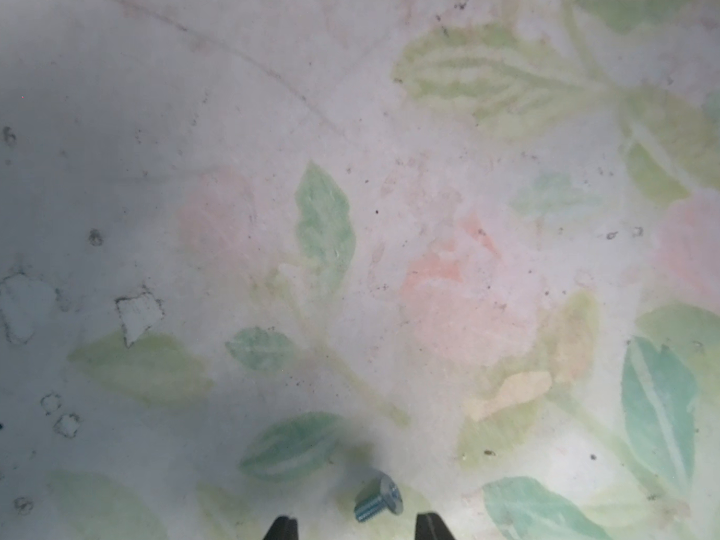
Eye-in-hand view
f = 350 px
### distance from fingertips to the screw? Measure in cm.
Measured at the fingertips, my distance to the screw is 2.6cm.

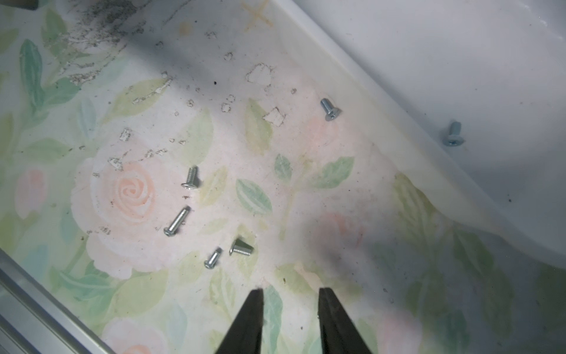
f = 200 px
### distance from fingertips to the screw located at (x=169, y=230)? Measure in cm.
Measured at the fingertips, my distance to the screw located at (x=169, y=230) is 11.7cm.

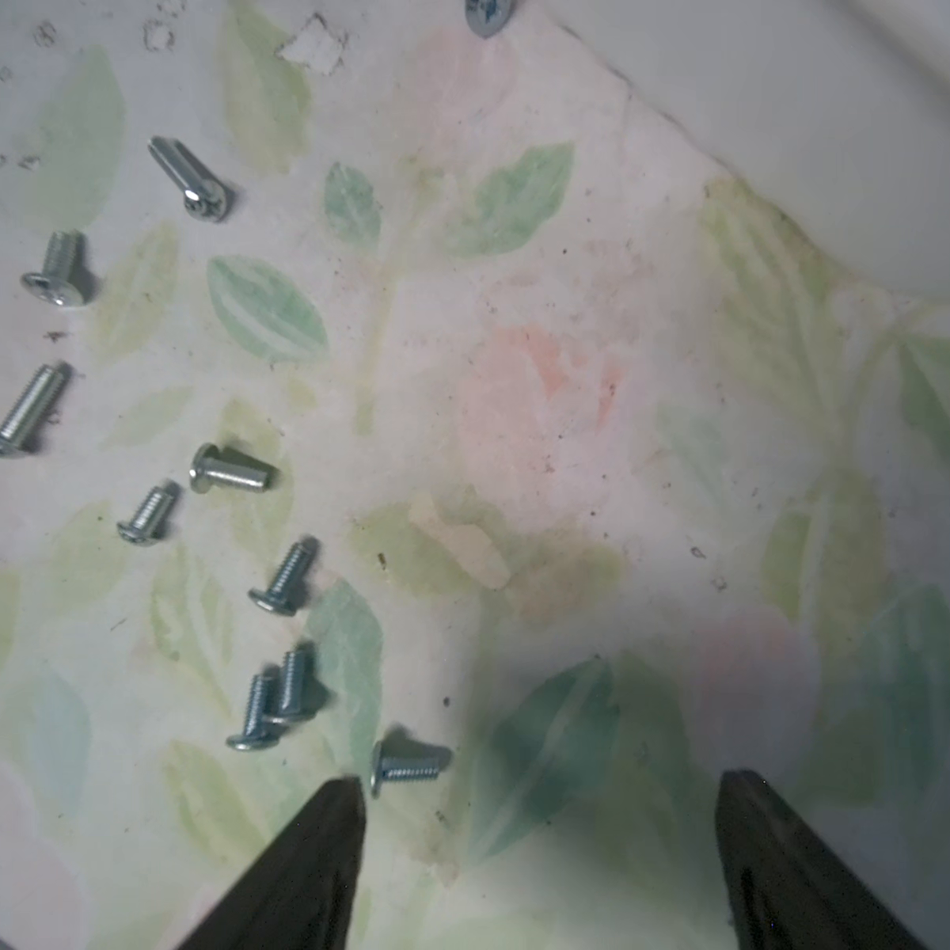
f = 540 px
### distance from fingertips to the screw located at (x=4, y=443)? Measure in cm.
Measured at the fingertips, my distance to the screw located at (x=4, y=443) is 15.0cm.

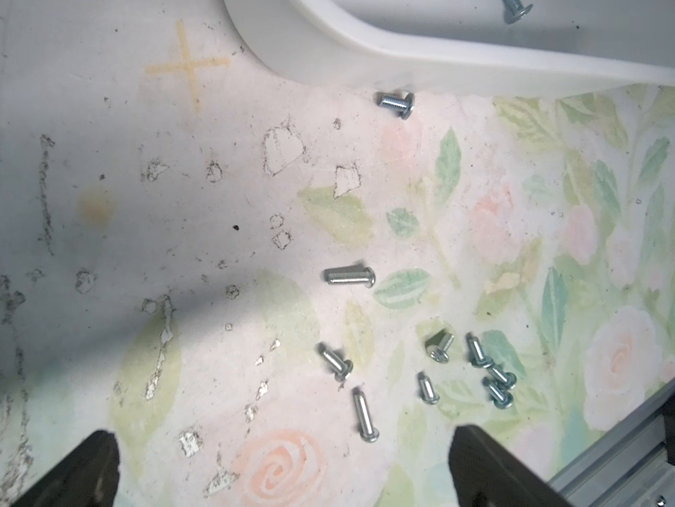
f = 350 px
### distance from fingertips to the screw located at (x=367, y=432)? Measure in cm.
Measured at the fingertips, my distance to the screw located at (x=367, y=432) is 10.8cm.

